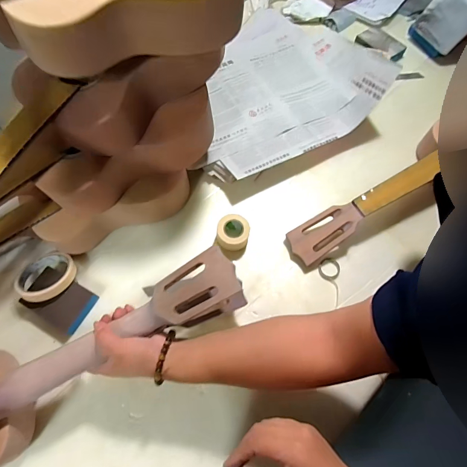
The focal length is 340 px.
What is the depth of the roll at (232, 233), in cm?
58.2
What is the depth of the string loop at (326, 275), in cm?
57.2
